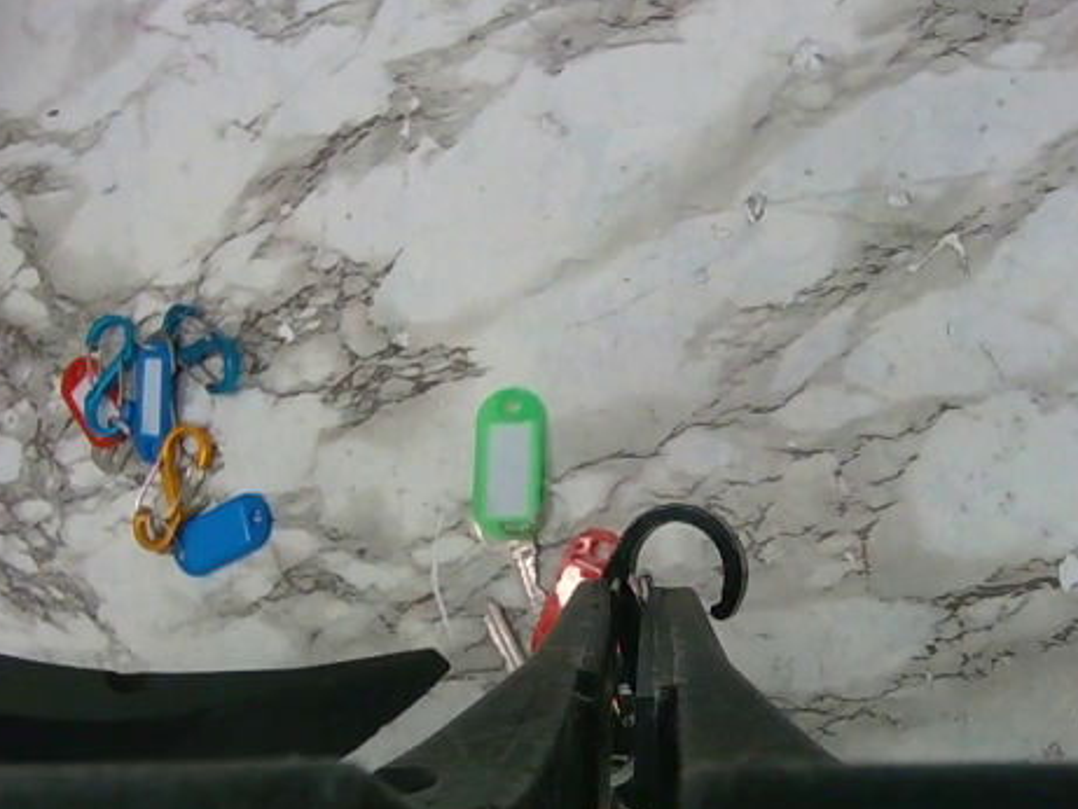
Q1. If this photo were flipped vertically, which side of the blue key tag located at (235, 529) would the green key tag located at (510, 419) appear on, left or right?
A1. right

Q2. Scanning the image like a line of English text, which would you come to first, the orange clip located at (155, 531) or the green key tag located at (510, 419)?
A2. the orange clip

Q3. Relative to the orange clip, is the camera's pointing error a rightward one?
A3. yes

